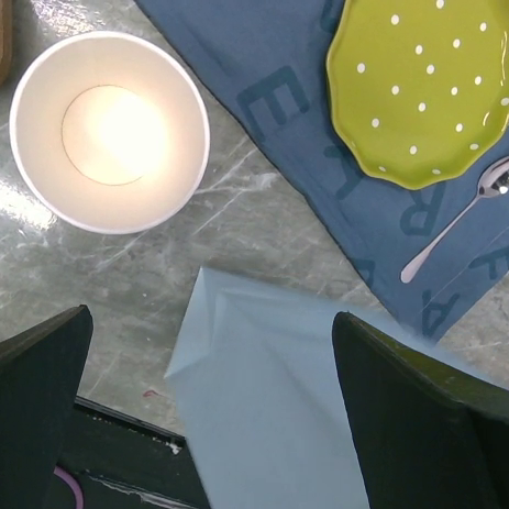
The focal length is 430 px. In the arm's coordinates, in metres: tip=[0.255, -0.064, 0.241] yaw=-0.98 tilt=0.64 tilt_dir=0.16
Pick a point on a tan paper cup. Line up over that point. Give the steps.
Tan paper cup: at (110, 123)
Spot straight below the gripper: (142, 207)
Offset right in the image: about -0.023 m
Offset up in the image: about 0.066 m
Image right, in the arm's axes = (cos(yaw), sin(yaw)) = (cos(-0.98), sin(-0.98)) = (0.557, -0.830)
Image up, in the arm's axes = (-sin(yaw), cos(yaw)) = (0.830, 0.557)
Move = offset right * image right + offset up * image up = -0.023 * (0.557, -0.830) + 0.066 * (0.830, 0.557) = (0.042, 0.056) m
New position = tip + move = (0.255, -0.064) + (0.042, 0.056) = (0.297, -0.008) m
Distance to move = sqrt(0.042^2 + 0.056^2) = 0.070 m
Already lined up (within 0.02 m)? 0.070 >= 0.02, so no
